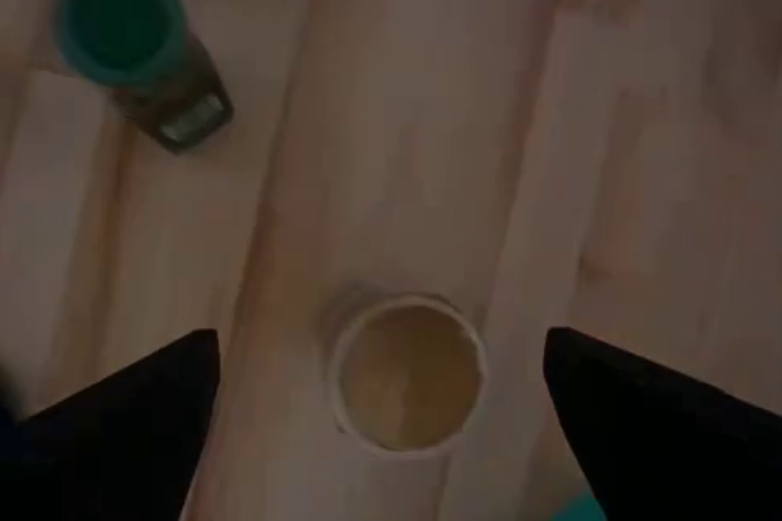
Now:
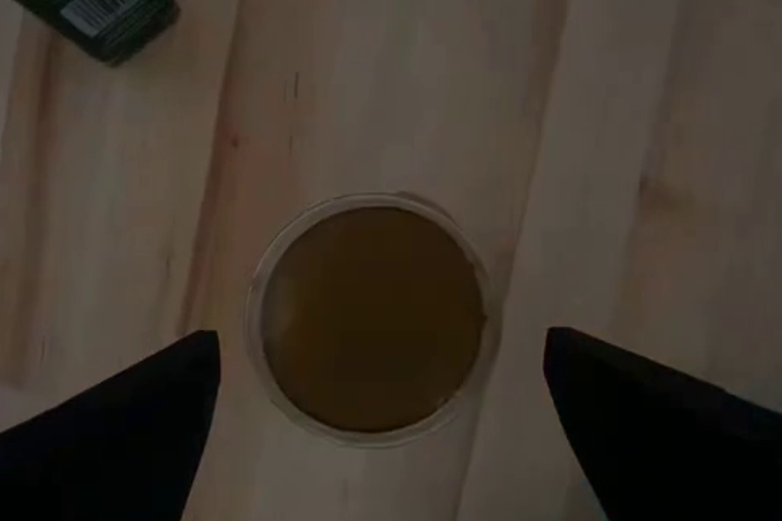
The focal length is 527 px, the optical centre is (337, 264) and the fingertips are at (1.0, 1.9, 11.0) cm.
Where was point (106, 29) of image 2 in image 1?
[186, 135]
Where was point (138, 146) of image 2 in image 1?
[195, 219]
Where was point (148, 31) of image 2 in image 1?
[210, 130]
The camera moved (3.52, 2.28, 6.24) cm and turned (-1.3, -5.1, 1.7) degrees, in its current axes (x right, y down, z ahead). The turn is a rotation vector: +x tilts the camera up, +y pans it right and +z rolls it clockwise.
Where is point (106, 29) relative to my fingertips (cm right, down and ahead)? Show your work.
Same point in image 1: (186, 135)
Lens distortion: small
With the camera's turn undone = (186, 135) rotated by (1.3, 5.1, -1.7) degrees = (231, 129)
Parallax in x = 231 - 106 = 125 px
Pixels from centre = 231 - 337 = -106 px
Depth = (focal length * move right - pixels from centre * move ahead) / parallax = (527 * 3.52 - (-106) * 6.24) / 125 = (1855.04 - (-661.44)) / 125 = 2516.48 / 125 = 20.1 cm
Right of the camera: about -9.0 cm
Down from the camera: about -9.1 cm
Offset = (right, down, depth) - fingertips = (-9.0, -9.1, 20.1) - (1.0, 1.9, 11.0) = (-10.0, -11.0, 9.1) cm
Would the fingertips close on that exact spot? no
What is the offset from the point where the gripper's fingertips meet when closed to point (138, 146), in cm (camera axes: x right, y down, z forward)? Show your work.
Same point in image 1: (195, 219)
Lens distortion: small
With the camera's turn undone = (195, 219) rotated by (1.3, 5.1, -1.7) degrees = (243, 211)
Parallax in x = 243 - 138 = 105 px
Pixels from centre = 243 - 337 = -94 px
Depth = (focal length * move right - pixels from centre * move ahead) / parallax = (527 * 3.52 - (-94) * 6.24) / 105 = (1855.04 - (-586.56)) / 105 = 2441.6 / 105 = 23.3 cm
Right of the camera = (x - centre x) * depth / focal length = (138 - 337) * 23.3 / 527 = -8.8 cm
Down from the camera = (y - centre y) * depth / focal length = (146 - 264) * 23.3 / 527 = -5.2 cm
Offset = (right, down, depth) - fingertips = (-8.8, -5.2, 23.3) - (1.0, 1.9, 11.0) = (-9.8, -7.1, 12.3) cm
Would the fingertips close on that exact spot? no
